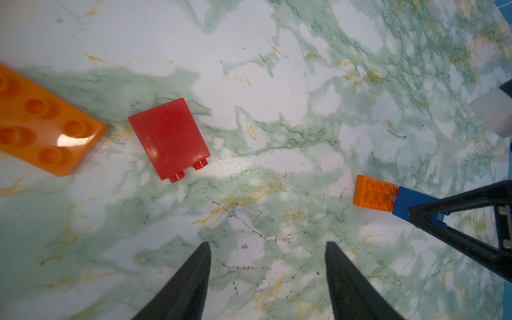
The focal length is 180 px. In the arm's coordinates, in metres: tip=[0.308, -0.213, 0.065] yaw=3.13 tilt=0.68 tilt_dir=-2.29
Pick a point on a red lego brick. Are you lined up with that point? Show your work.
Red lego brick: at (169, 138)
Where the gripper would land if lowered straight down: (233, 220)
Offset right in the image ≈ -0.046 m
Offset up in the image ≈ 0.057 m
Image right, in the arm's axes = (cos(yaw), sin(yaw)) = (cos(3.13), sin(3.13)) = (-1.000, 0.012)
Image up, in the arm's axes = (-sin(yaw), cos(yaw)) = (-0.012, -1.000)
Move = offset right * image right + offset up * image up = -0.046 * (-1.000, 0.012) + 0.057 * (-0.012, -1.000) = (0.045, -0.058) m
Goal = tip + move = (0.308, -0.213) + (0.045, -0.058) = (0.353, -0.271) m
Length of the move = sqrt(0.045^2 + (-0.058)^2) = 0.073 m
Lined up (within 0.02 m)? 0.073 >= 0.02, so no
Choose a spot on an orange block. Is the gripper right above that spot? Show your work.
Orange block: at (374, 193)
Where the gripper would land if lowered straight down: (233, 220)
Offset right in the image ≈ 0.156 m
Offset up in the image ≈ 0.008 m
Image right, in the arm's axes = (cos(yaw), sin(yaw)) = (cos(3.13), sin(3.13)) = (-1.000, 0.012)
Image up, in the arm's axes = (-sin(yaw), cos(yaw)) = (-0.012, -1.000)
Move = offset right * image right + offset up * image up = 0.156 * (-1.000, 0.012) + 0.008 * (-0.012, -1.000) = (-0.156, -0.006) m
Goal = tip + move = (0.308, -0.213) + (-0.156, -0.006) = (0.152, -0.219) m
Length of the move = sqrt((-0.156)^2 + (-0.006)^2) = 0.156 m
Lined up (within 0.02 m)? 0.156 >= 0.02, so no
